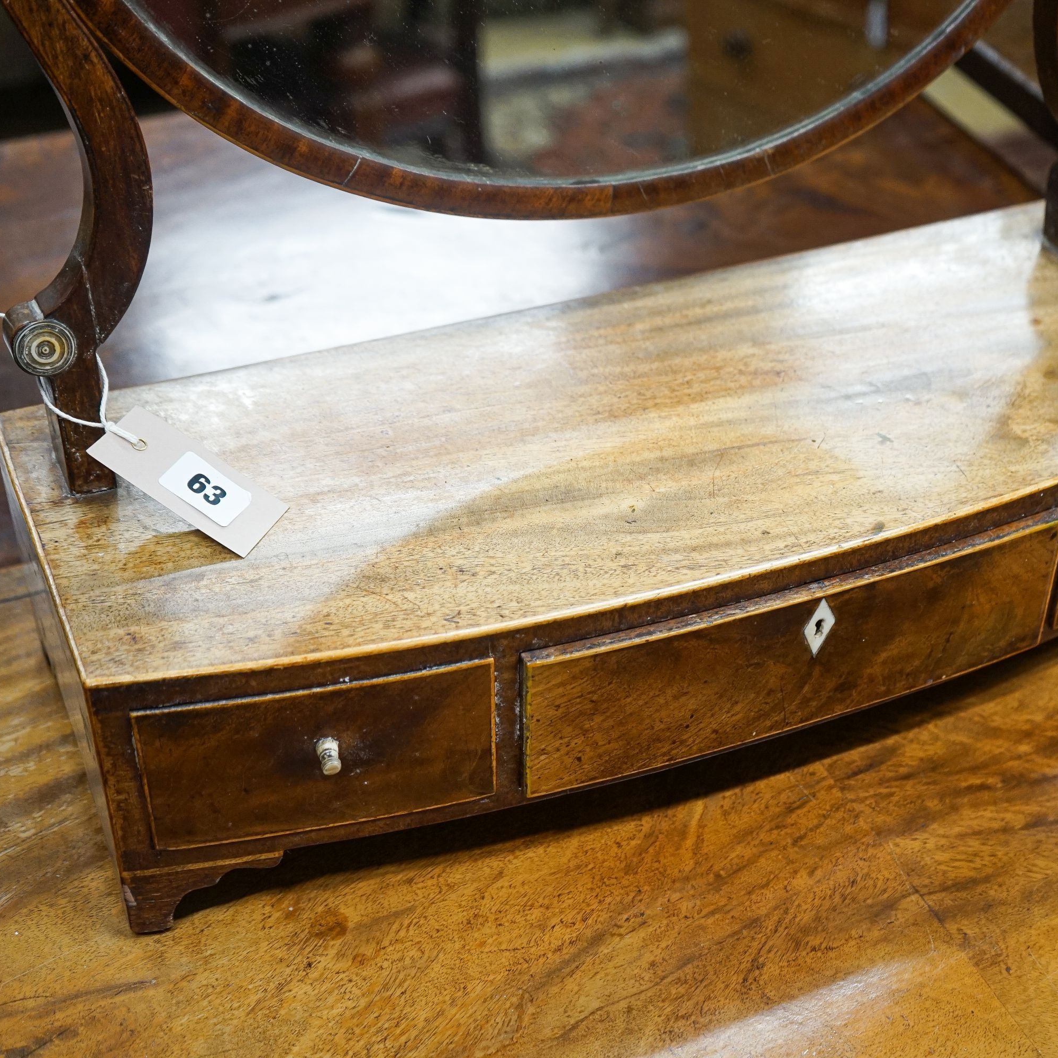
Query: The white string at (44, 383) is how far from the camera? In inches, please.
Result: Approx. 28.2 inches.
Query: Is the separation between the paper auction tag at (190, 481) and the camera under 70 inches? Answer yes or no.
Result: Yes.
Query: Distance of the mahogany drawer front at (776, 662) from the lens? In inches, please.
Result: Approx. 29.2 inches.
